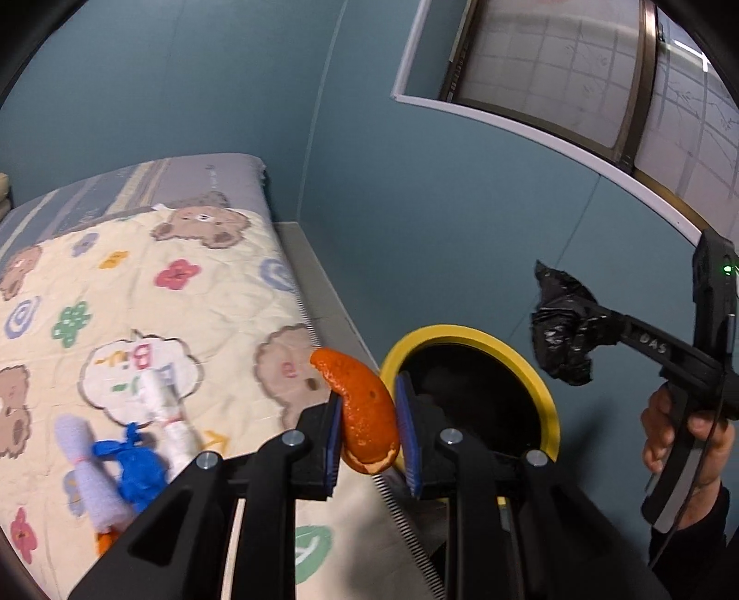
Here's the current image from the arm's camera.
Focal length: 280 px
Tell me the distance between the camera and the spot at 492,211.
50.8 centimetres
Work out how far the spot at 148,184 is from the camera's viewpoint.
76.4 centimetres
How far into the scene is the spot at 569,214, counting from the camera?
36.2 centimetres
